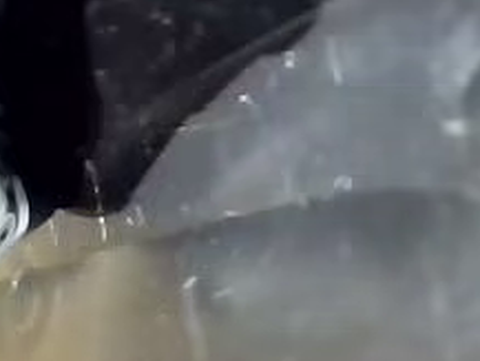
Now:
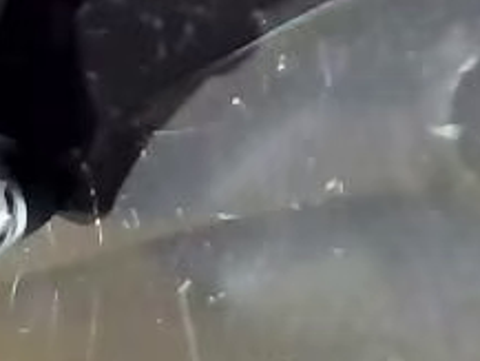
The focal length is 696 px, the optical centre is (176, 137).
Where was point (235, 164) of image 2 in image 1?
moved
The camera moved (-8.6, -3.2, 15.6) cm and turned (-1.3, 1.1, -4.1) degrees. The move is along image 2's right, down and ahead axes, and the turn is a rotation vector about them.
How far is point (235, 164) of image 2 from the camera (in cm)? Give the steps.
In image 1: it moved, so can't triangulate
Depth: about 10.7 cm
